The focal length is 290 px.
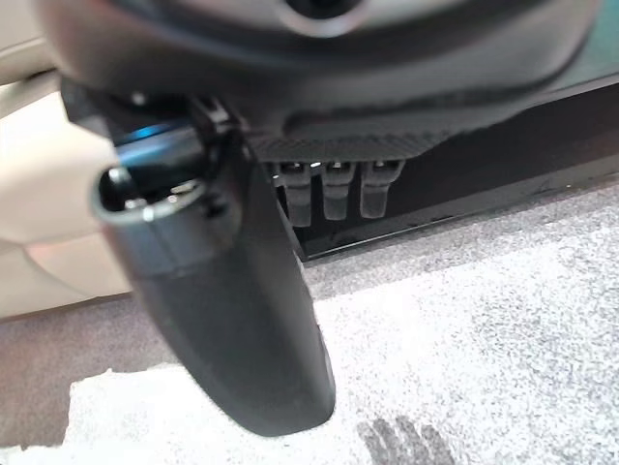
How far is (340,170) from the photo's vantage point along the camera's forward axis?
4.81 inches

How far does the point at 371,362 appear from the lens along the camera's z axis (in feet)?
1.322

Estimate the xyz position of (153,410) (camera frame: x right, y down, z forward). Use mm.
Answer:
(-235, 257, 444)

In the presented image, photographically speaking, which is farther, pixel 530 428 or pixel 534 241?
pixel 534 241

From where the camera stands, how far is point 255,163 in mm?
65

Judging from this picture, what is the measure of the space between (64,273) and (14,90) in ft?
0.841

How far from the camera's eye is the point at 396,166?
11.5 centimetres

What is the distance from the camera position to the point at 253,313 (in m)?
0.067

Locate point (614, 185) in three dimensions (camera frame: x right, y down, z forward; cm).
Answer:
(48.4, -8.7, 45.4)

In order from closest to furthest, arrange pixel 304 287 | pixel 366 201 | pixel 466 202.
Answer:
1. pixel 304 287
2. pixel 366 201
3. pixel 466 202

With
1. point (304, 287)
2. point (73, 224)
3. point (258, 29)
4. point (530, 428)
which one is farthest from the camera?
point (73, 224)

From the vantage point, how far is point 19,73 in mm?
335

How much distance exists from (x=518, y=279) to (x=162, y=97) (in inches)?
19.43

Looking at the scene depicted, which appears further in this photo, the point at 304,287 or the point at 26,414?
the point at 26,414

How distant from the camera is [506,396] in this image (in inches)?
13.48

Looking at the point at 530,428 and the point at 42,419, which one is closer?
the point at 530,428

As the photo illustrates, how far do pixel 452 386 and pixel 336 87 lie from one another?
415mm

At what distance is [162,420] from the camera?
432 millimetres

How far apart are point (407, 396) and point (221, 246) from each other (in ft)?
1.291

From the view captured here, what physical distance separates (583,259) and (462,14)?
519mm

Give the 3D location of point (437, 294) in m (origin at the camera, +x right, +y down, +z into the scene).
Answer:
(0.193, 0.079, 0.433)

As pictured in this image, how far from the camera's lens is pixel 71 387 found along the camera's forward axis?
1.663 ft

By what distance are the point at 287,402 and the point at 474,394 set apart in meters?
0.369
